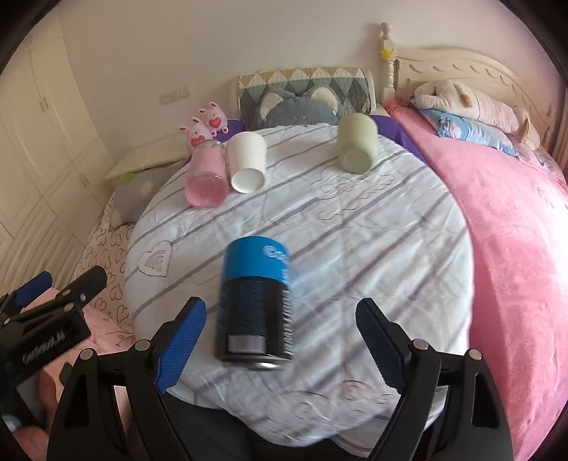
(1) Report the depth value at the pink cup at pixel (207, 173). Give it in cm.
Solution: Depth: 29.2 centimetres.
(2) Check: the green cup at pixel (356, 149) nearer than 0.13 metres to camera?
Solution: Nope
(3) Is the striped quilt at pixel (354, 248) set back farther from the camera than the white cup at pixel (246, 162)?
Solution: Nope
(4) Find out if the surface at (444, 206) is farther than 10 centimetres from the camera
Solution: Yep
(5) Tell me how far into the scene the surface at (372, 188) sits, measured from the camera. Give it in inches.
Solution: Approximately 11.9 inches.
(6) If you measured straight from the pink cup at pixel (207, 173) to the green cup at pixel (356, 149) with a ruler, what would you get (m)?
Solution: Somewhere around 0.226 metres.
